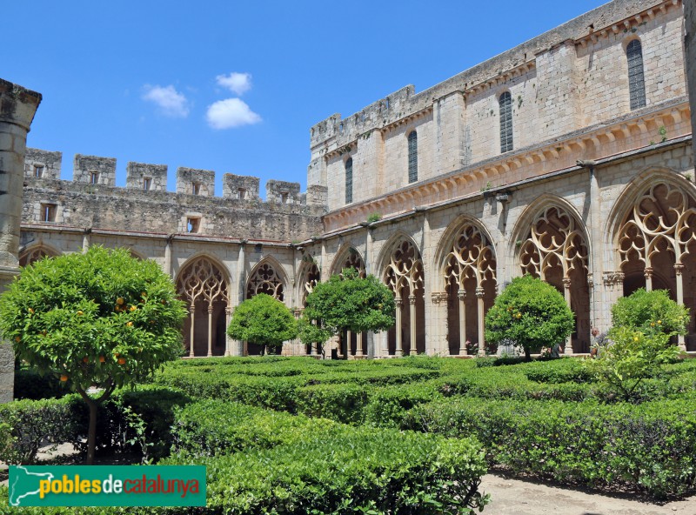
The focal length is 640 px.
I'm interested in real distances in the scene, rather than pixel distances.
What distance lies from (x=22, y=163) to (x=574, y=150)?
46.2 feet

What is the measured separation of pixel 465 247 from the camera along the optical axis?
17.6 meters

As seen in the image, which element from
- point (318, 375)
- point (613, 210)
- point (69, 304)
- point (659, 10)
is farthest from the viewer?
point (659, 10)

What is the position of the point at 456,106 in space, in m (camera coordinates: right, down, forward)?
(3.86, -5.38, 22.67)

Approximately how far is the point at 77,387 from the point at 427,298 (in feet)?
42.3

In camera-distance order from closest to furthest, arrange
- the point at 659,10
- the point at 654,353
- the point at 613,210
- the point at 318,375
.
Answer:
the point at 654,353
the point at 318,375
the point at 613,210
the point at 659,10

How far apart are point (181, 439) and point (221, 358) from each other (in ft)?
41.3

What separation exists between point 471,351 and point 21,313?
1360 centimetres

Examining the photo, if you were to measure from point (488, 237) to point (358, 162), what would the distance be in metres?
12.1

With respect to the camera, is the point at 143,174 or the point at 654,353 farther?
the point at 143,174

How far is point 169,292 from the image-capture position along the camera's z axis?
6605mm

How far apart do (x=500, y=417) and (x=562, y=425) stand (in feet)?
2.25

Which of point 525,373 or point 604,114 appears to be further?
point 604,114

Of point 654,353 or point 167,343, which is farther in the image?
point 654,353

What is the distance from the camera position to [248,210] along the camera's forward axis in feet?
84.4

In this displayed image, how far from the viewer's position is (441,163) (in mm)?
23000

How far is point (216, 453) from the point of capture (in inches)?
198

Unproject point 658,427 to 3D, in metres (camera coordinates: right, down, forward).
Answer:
(2.49, 1.37, 5.11)

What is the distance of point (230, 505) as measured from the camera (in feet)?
10.8

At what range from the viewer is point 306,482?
3.55 meters

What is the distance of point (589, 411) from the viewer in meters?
5.57

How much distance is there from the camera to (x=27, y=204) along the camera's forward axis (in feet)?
71.5

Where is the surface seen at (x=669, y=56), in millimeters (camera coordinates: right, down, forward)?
(8390, -5257, 16609)
